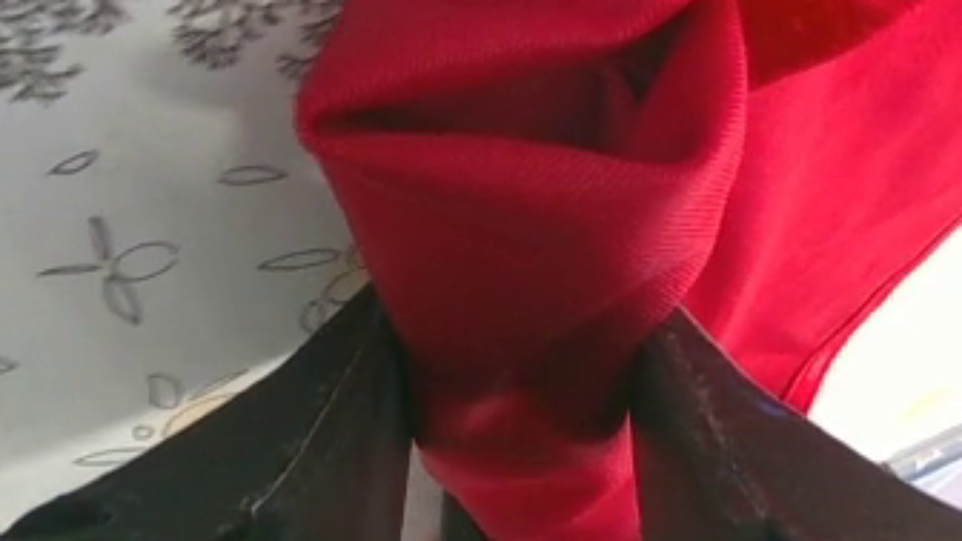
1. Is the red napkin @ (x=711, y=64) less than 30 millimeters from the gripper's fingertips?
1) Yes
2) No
2)
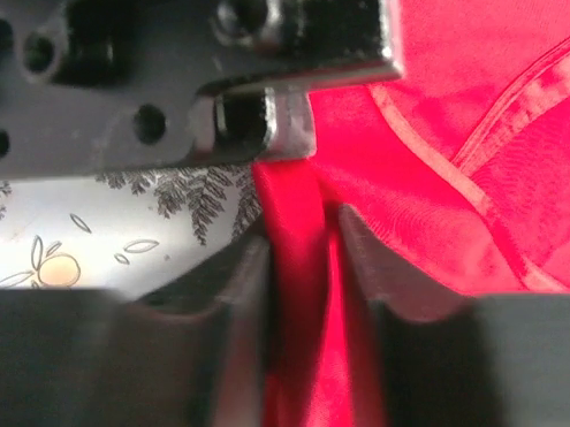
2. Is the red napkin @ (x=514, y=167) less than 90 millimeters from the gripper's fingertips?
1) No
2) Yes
1)
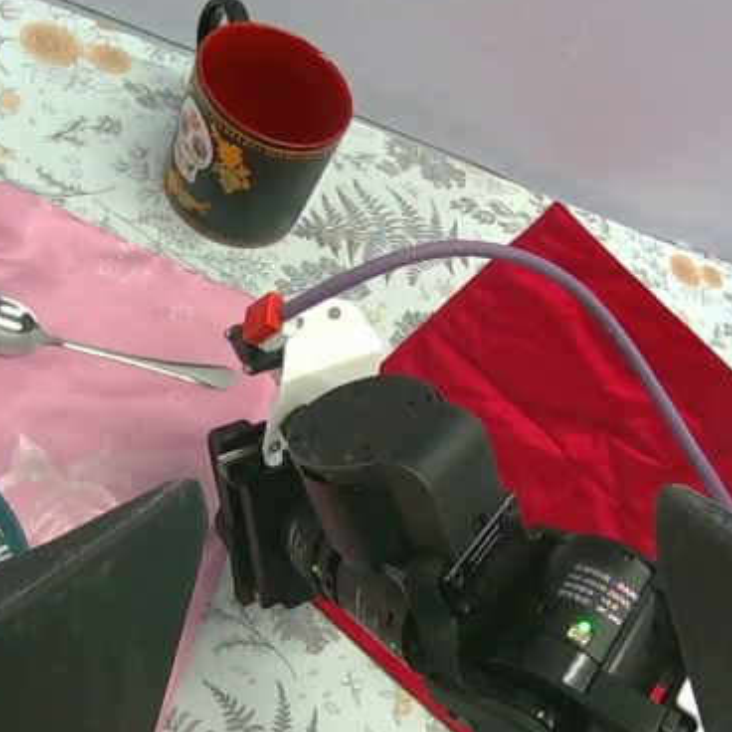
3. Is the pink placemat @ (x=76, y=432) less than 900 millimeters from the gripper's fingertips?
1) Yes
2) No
1)
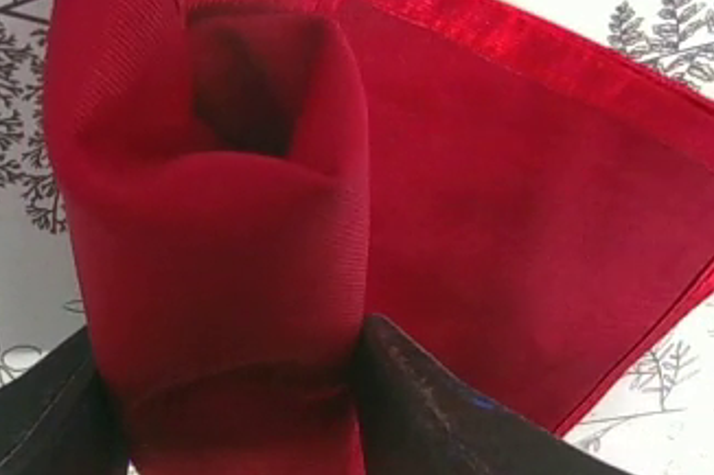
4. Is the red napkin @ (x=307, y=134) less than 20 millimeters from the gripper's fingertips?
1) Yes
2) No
2)
